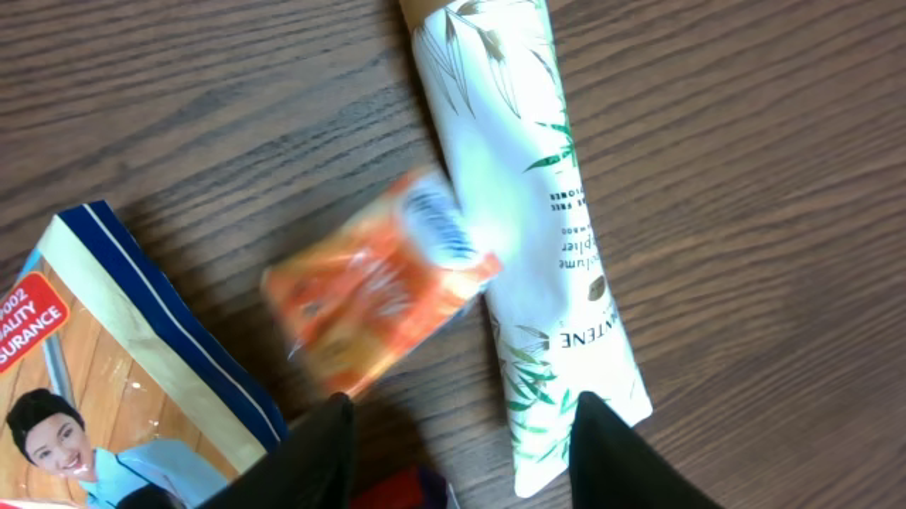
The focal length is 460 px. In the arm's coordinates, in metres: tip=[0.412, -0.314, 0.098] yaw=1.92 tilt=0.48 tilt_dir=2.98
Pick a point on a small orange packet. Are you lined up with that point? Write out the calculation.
Small orange packet: at (370, 290)
Where the gripper would land: (405, 344)
Error right in the image: about -0.011 m
Error up in the image: about 0.019 m
Image right, in the arm's axes = (cos(yaw), sin(yaw)) = (cos(1.92), sin(1.92)) = (-0.342, 0.940)
Image up, in the arm's axes = (-sin(yaw), cos(yaw)) = (-0.940, -0.342)
Move = error right * image right + error up * image up = -0.011 * (-0.342, 0.940) + 0.019 * (-0.940, -0.342) = (-0.014, -0.017) m
New position = tip + move = (0.412, -0.314) + (-0.014, -0.017) = (0.398, -0.331) m
Distance to move = sqrt((-0.014)^2 + (-0.017)^2) = 0.022 m
Lined up (within 0.02 m)? 0.022 >= 0.02, so no
